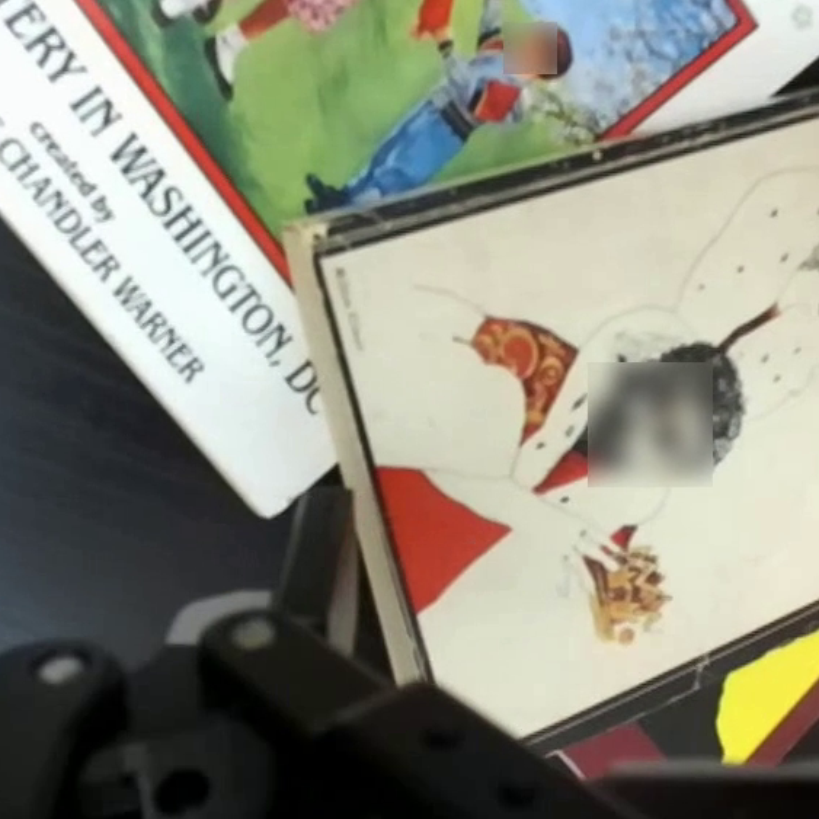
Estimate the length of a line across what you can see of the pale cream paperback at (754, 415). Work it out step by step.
Real size ~ 10.5 cm
Opposite edges: (683, 131), (806, 620)
Size in pixels = sqrt((806 - 683)**2 + (620 - 131)**2) = 504 px
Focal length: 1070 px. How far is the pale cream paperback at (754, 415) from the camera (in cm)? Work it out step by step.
Distance from the camera = focal length * real size / size in pixels = 1070 * 10.5 / 504 = 22.3 cm
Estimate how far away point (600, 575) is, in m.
0.206
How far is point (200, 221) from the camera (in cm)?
18.2
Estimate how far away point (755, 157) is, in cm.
20.3
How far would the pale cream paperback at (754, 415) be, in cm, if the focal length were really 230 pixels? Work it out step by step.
Distance from the camera = focal length * real size / size in pixels = 230 * 10.5 / 504 = 4.8 cm
